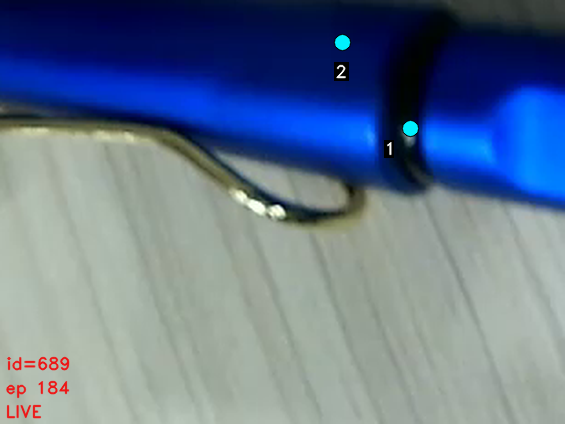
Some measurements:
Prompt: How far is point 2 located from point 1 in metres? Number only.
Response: 0.007

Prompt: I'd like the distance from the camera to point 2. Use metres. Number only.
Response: 0.064

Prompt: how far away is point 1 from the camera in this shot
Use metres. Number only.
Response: 0.063

